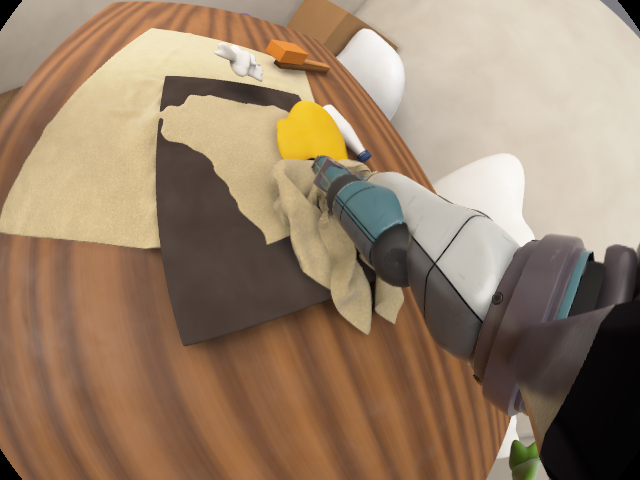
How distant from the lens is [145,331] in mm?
134

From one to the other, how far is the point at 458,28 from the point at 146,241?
5.737 feet

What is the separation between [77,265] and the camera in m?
0.115

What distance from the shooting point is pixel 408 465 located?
186mm

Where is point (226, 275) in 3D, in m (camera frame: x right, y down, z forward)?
(-0.075, 0.028, 0.173)

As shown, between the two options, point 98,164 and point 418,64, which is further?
point 418,64

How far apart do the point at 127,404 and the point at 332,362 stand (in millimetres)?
195

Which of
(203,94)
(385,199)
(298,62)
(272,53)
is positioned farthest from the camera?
(298,62)

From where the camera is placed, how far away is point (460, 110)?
981 mm

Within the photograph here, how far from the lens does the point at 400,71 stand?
2.424 feet

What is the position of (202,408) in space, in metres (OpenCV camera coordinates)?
(-0.093, 0.133, 0.131)

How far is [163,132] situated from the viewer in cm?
18.8

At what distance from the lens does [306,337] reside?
21.0 cm

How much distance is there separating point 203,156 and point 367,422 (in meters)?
0.336

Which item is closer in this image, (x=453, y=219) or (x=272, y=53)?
(x=453, y=219)

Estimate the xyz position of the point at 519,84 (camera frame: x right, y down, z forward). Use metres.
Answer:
(1.031, -0.803, 0.668)

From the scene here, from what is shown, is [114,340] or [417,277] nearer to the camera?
[417,277]

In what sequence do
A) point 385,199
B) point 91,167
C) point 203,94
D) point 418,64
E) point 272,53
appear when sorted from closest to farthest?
point 385,199
point 91,167
point 203,94
point 272,53
point 418,64

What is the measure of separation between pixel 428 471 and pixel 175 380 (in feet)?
1.214

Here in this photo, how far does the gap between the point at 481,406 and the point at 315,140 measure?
60.9 cm

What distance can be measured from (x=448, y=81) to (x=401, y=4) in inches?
32.77

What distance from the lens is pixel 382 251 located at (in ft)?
0.313

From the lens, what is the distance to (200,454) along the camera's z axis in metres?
0.108
